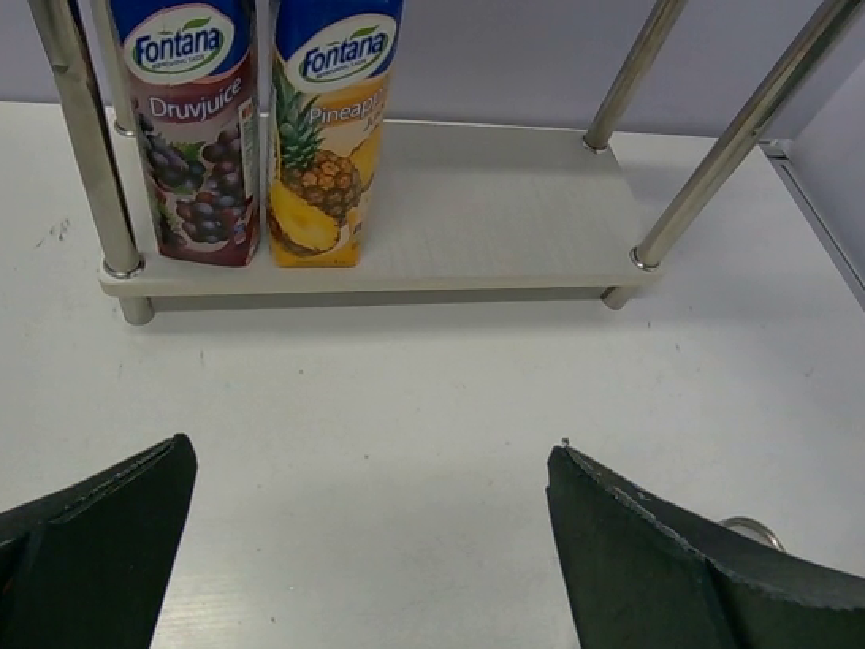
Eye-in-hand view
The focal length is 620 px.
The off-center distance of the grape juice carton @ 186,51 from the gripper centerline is 10.9 cm to the left.
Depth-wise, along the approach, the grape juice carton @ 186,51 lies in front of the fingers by 26.5 cm.
